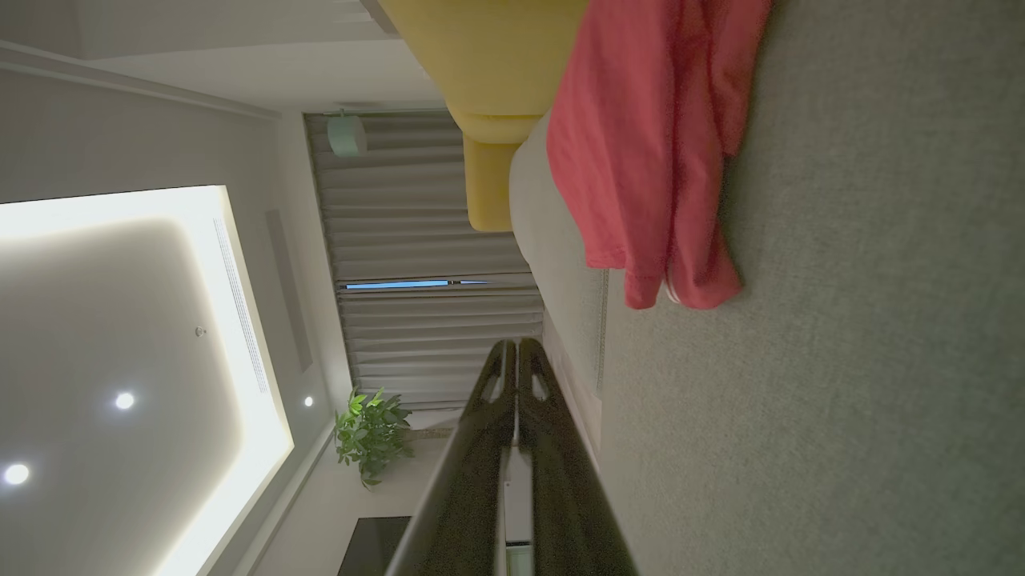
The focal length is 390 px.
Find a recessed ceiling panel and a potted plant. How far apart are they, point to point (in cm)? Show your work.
Recessed ceiling panel: at (121, 320), depth: about 207.2 cm
Potted plant: at (370, 433), depth: about 330.2 cm
Gap across the image: about 133.7 cm
Depth gap = 330.2 - 207.2 = 123.0 cm
Straight-line distance = sqrt(gap across the image^2 + depth gap^2) = sqrt(133.7^2 + 123.0^2) = 181.7 cm
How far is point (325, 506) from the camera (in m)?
3.117
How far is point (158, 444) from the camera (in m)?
2.285
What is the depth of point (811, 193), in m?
0.137
